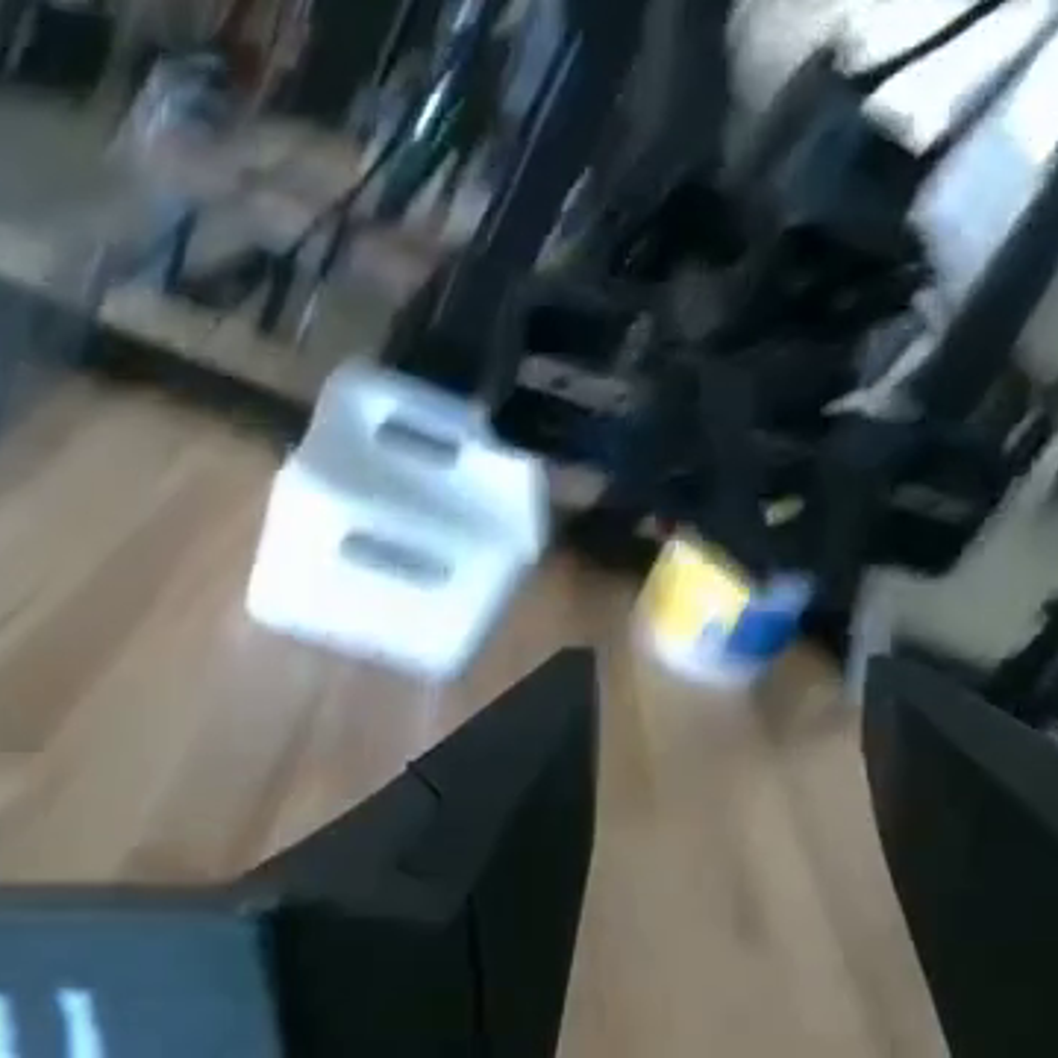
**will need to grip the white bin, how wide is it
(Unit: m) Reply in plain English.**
roughly 0.13 meters

